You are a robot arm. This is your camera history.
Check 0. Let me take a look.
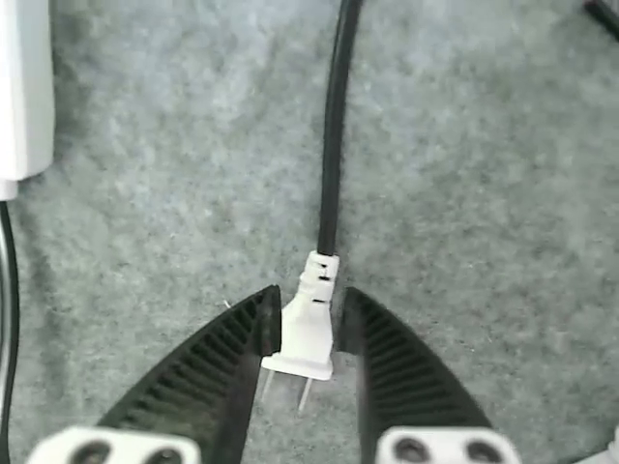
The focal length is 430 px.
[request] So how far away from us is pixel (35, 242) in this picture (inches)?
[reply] approximately 5.2 inches
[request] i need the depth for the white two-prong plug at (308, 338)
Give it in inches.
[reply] approximately 5.5 inches
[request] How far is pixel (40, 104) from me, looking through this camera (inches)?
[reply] approximately 4.6 inches
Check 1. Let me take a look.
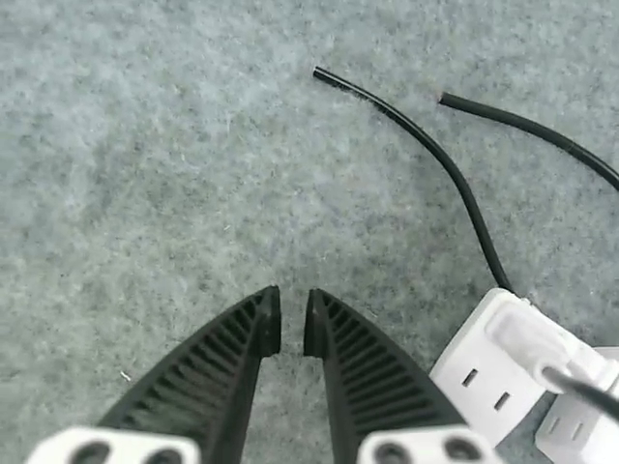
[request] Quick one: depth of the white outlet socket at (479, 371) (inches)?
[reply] approximately 6.1 inches
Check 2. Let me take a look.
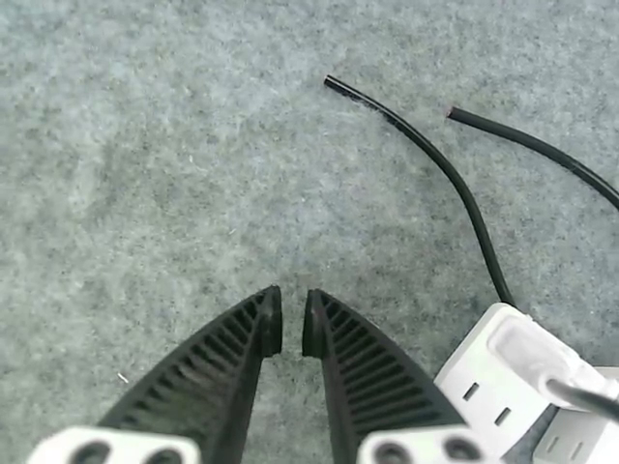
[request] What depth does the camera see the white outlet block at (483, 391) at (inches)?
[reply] approximately 6.1 inches
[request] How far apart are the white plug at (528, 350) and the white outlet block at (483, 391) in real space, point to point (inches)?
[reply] approximately 0.8 inches
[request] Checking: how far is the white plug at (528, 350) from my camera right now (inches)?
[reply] approximately 5.9 inches
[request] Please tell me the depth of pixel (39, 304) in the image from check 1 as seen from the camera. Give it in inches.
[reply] approximately 5.8 inches
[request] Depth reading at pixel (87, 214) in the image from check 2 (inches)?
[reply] approximately 6.1 inches
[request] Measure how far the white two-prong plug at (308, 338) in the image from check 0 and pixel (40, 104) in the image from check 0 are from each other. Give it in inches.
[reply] approximately 4.0 inches
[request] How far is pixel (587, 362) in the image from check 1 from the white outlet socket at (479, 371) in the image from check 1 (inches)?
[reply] approximately 1.5 inches
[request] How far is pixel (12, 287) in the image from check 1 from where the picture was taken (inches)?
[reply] approximately 5.8 inches
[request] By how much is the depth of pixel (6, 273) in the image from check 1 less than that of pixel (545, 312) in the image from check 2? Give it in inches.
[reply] 1.3 inches
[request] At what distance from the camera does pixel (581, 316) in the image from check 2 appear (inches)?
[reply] approximately 7.3 inches
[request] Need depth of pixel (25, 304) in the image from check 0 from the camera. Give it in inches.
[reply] approximately 5.4 inches
